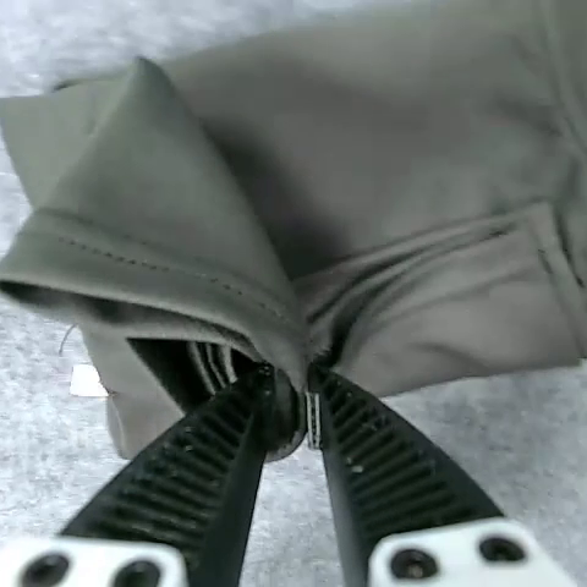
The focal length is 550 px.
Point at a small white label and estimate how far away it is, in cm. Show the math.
Position in the image: (86, 383)
Endpoints: (88, 363), (88, 396)
Span in pixels = 396 - 363 = 33 px
True span ≈ 1.5 cm
Depth = focal length * true span / span in pixels = 550 * 1.5 / 33 = 25.0 cm
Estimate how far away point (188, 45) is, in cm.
20.4
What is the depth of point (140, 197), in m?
0.138
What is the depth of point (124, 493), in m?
0.086
